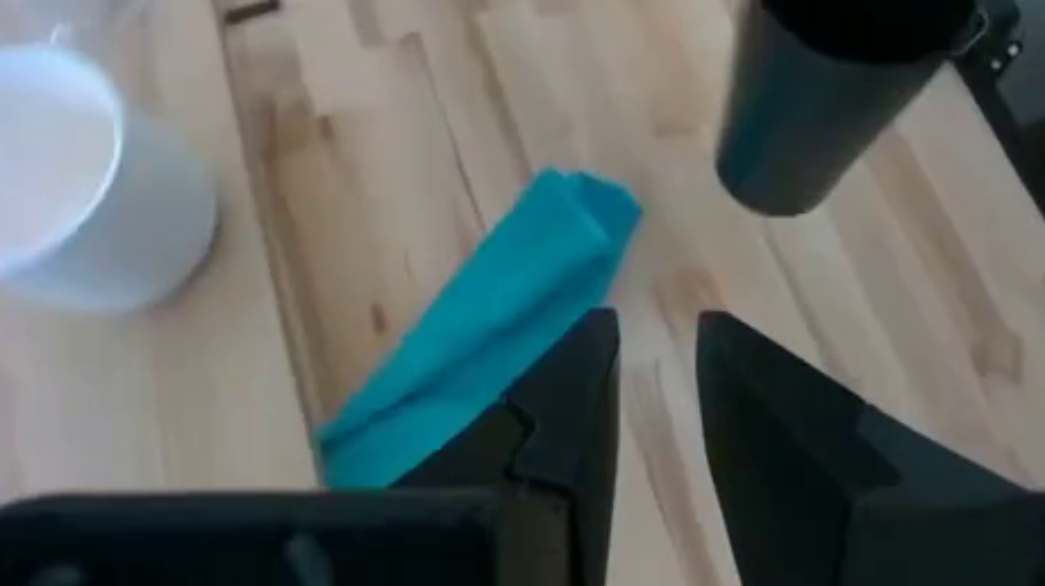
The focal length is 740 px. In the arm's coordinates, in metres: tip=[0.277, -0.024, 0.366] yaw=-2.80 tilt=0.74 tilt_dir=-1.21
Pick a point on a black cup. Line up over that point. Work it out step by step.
Black cup: at (837, 67)
Where the gripper would land: (625, 474)
Offset right in the picture ≈ 0.066 m
Offset up in the picture ≈ 0.109 m
Picture right, in the arm's axes = (cos(yaw), sin(yaw)) = (cos(-2.80), sin(-2.80)) = (-0.942, -0.335)
Picture up, in the arm's axes = (-sin(yaw), cos(yaw)) = (0.335, -0.942)
Move = offset right × picture right + offset up × picture up = 0.066 × (-0.942, -0.335) + 0.109 × (0.335, -0.942) = (-0.026, -0.125) m
Target = tip + move = (0.277, -0.024) + (-0.026, -0.125) = (0.251, -0.149) m
Distance to move = √((-0.026)² + (-0.125)²) = 0.128 m
Already lined up (within 0.02 m)? 0.128 ≥ 0.02, so no
